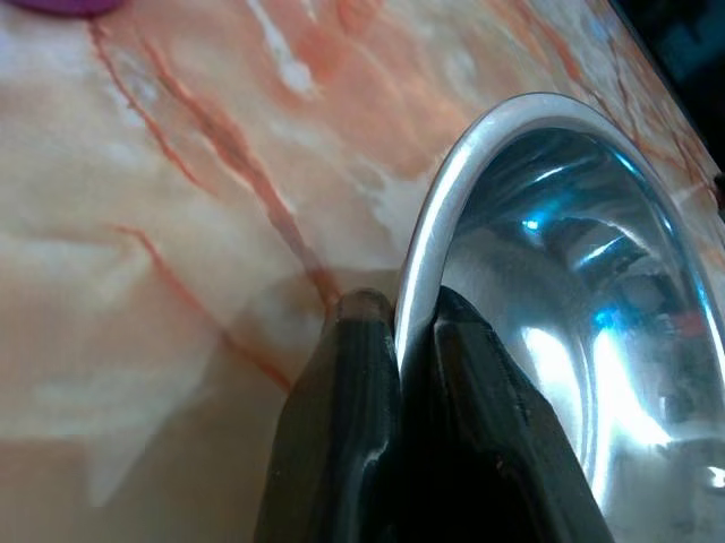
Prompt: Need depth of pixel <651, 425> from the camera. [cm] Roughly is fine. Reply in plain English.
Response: Its depth is about 18 cm.

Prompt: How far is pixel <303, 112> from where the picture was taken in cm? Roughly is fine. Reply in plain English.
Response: It's about 18 cm away.

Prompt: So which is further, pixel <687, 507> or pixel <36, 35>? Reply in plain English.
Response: Probably pixel <687, 507>.

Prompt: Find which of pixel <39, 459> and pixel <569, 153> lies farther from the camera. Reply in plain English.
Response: Pixel <569, 153> is the more distant one.

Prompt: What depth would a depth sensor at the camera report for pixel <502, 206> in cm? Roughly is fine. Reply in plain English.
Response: Estimated at 15 cm.

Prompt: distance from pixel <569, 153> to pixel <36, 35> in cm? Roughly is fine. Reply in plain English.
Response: It comes to 16 cm.

